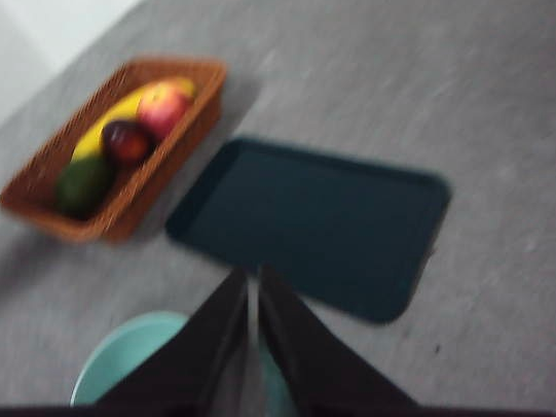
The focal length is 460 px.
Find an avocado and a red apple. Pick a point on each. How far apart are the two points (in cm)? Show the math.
Avocado: pixel (85, 179), depth ≈ 53.6 cm
Red apple: pixel (163, 105), depth ≈ 54.2 cm
Gap across the image ≈ 12.4 cm
Depth gap = 54.2 - 53.6 = 0.6 cm
Straight-line distance = sqrt(gap across the image^2 + depth gap^2) = sqrt(12.4^2 + 0.6^2) = 12.4 cm
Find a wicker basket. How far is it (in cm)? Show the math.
Pixel: (29, 196)
Edges: (47, 231), (210, 59)
Apparent span = sqrt((210 - 47)^2 + (231 - 59)^2) = 237 px
Actual span ≈ 28.0 cm
Depth = focal length * actual span / apparent span = 460 * 28.0 / 237 = 54.3 cm
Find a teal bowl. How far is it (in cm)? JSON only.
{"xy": [130, 345], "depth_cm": 38.8}
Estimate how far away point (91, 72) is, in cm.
83.3
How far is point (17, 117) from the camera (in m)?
0.805
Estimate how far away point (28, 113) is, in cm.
80.5
